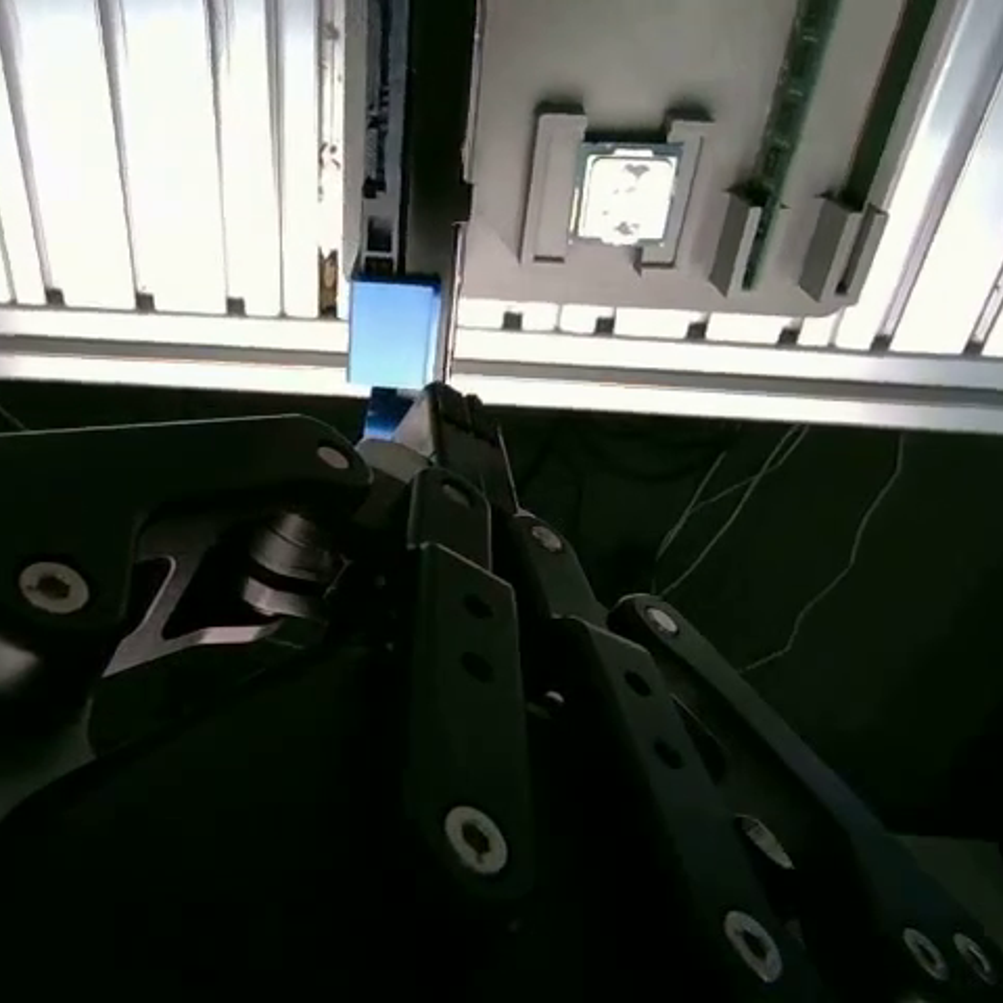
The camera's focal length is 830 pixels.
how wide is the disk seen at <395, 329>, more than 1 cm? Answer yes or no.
Yes
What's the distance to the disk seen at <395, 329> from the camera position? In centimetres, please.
19.2 cm
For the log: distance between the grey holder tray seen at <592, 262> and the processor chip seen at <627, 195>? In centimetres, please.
3.0 cm
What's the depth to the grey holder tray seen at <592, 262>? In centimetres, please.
32.9 cm
